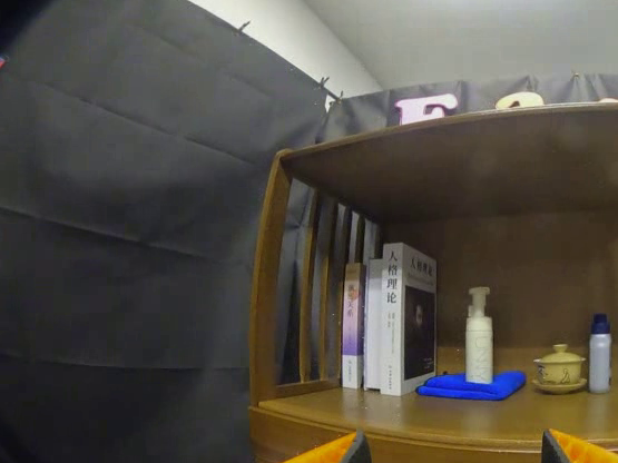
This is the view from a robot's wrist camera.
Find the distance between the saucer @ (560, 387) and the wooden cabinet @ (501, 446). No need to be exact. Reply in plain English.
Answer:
Close to 242 mm.
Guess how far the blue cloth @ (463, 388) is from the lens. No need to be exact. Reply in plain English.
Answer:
The blue cloth @ (463, 388) sits about 443 mm away.
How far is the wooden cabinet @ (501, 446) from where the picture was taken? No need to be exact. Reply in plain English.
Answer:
About 231 mm from the camera.
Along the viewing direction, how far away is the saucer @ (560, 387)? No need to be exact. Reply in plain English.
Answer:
377 mm or so.
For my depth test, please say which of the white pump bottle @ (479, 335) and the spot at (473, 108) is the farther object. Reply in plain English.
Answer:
That's the spot at (473, 108).
